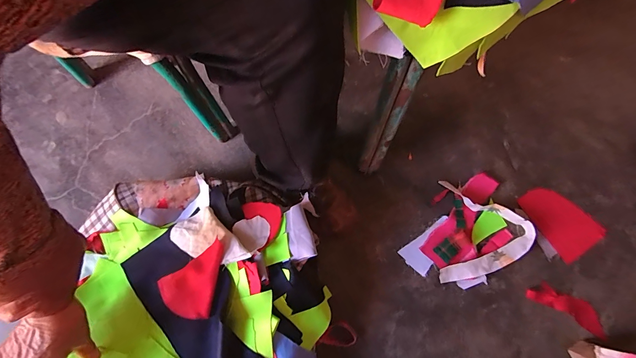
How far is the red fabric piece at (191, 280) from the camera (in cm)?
50.4
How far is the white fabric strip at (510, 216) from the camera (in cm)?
61.6
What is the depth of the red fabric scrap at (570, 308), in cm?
59.6
